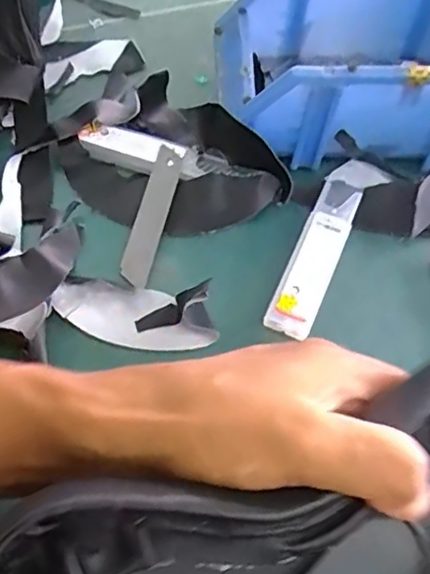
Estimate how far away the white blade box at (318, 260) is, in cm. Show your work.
Edge pixels: (345, 183), (282, 333)
Actual size ≈ 9.6 cm
Apparent size = √((345 − 282)² + (333 − 183)²) = 163 px
Focal length ≈ 610 px
Depth = focal length × actual size ÷ apparent size = 610 × 9.6 ÷ 163 = 35.9 cm
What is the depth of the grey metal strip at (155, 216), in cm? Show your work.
Edge pixels: (174, 147), (131, 285)
Actual size ≈ 9.0 cm
Apparent size = √((174 − 131)² + (285 − 147)²) = 145 px
Depth = focal length × actual size ÷ apparent size = 610 × 9.0 ÷ 145 = 37.9 cm
